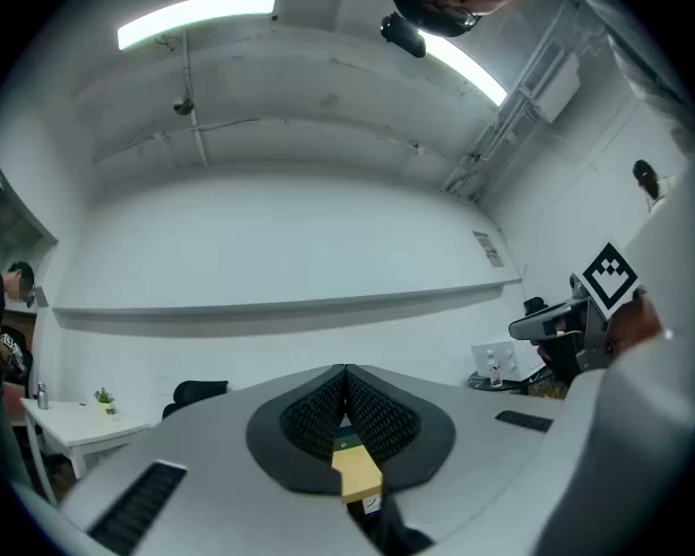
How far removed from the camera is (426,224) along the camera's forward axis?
1.704 metres

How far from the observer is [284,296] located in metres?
0.949

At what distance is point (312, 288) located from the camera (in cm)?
101.9

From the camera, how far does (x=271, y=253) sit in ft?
3.483

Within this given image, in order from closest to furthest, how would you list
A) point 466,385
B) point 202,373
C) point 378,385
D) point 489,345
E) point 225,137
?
point 378,385 < point 202,373 < point 489,345 < point 466,385 < point 225,137

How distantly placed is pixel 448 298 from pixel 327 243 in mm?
1233

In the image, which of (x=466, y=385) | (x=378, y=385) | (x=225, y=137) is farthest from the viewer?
(x=225, y=137)

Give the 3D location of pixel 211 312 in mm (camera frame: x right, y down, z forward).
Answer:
(-854, 217, 894)

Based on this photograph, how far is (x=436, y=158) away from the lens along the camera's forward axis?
1.881m

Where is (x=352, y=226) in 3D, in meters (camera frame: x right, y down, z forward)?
(0.038, -0.424, 1.370)

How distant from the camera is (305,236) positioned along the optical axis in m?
1.201

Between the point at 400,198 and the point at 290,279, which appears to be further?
the point at 400,198

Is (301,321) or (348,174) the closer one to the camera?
(301,321)

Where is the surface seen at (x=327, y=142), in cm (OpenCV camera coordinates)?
(-21.6, -147.4, 157.1)

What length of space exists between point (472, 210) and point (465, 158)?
35.22 inches

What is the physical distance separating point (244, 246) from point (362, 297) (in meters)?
0.863

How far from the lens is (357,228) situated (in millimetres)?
1375

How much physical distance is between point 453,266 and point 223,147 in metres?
2.665

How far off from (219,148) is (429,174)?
8.753 feet

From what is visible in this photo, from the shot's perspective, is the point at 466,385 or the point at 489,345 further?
the point at 466,385

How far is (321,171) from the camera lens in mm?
1696

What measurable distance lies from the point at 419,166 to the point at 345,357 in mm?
2444

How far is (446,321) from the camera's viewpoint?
136.9 cm
